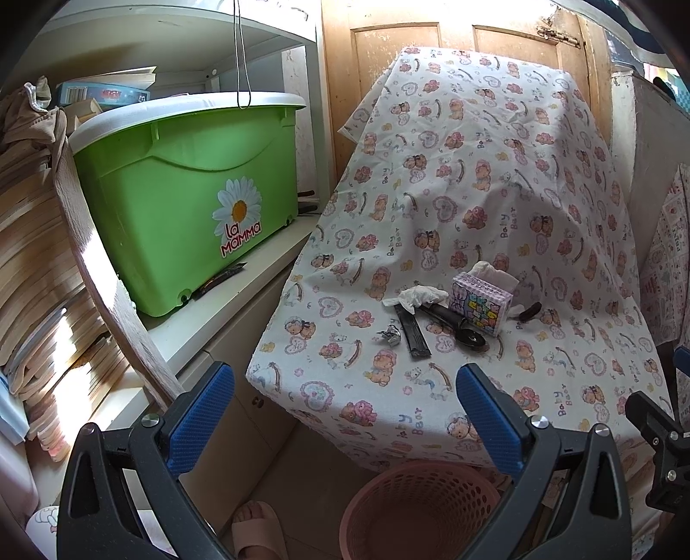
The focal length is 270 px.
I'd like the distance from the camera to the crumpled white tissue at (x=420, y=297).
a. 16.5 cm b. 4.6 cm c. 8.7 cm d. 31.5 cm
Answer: d
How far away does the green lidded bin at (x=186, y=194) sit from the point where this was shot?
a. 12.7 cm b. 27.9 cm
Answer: b
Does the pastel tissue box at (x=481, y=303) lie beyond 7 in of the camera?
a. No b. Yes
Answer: b
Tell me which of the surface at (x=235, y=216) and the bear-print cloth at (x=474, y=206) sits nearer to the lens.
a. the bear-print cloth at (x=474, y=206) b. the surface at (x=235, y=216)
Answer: a
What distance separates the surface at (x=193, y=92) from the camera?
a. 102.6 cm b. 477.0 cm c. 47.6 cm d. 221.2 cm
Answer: c
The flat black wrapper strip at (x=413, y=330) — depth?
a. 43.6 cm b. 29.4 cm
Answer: b
